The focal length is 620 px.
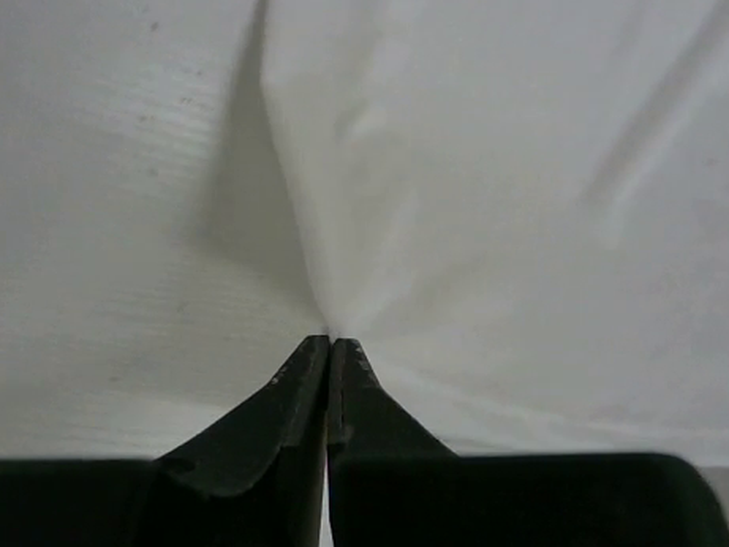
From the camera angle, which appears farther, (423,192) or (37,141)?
(423,192)

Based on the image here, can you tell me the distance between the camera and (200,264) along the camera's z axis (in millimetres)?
205

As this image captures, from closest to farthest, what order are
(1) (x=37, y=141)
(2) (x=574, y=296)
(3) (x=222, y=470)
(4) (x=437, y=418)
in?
1. (3) (x=222, y=470)
2. (1) (x=37, y=141)
3. (4) (x=437, y=418)
4. (2) (x=574, y=296)

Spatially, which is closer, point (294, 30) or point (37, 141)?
point (37, 141)

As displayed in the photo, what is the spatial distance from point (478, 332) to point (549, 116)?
97 millimetres

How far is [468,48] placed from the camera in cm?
24.3

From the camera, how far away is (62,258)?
0.604 feet

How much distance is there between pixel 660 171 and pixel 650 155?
0.034ft

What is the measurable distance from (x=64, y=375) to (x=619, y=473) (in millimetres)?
189

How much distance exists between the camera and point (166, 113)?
0.641 feet

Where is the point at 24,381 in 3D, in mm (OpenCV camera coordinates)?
(-103, 33, 182)

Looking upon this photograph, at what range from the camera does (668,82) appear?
314mm

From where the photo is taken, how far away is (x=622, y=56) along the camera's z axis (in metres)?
0.293

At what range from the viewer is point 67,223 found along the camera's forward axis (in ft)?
0.604

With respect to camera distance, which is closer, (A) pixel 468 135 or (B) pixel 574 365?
(A) pixel 468 135

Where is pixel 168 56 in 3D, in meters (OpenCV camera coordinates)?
(-0.062, -0.069, 0.194)

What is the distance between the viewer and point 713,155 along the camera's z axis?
32.8cm

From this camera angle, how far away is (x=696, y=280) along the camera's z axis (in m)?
0.328

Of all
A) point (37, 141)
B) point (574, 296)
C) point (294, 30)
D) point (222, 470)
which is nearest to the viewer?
point (222, 470)

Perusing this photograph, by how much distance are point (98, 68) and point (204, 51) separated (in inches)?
1.33

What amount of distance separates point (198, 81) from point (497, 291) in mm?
144

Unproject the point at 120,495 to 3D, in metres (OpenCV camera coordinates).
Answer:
(-0.013, 0.012, 0.031)

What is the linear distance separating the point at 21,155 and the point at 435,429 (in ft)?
0.589
